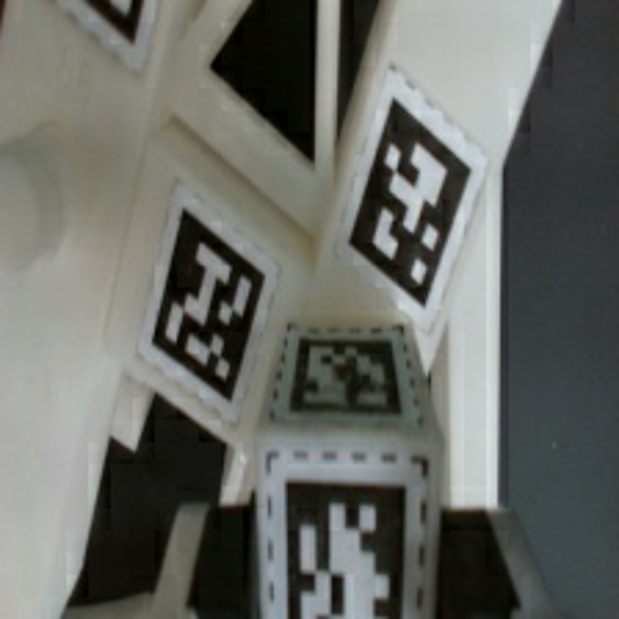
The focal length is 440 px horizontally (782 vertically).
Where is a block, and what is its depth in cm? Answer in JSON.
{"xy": [352, 449], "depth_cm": 6.8}
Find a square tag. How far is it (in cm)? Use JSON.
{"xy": [418, 183], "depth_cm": 10.0}
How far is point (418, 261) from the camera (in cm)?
10.3
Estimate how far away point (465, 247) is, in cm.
10.2
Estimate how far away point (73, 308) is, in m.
0.101
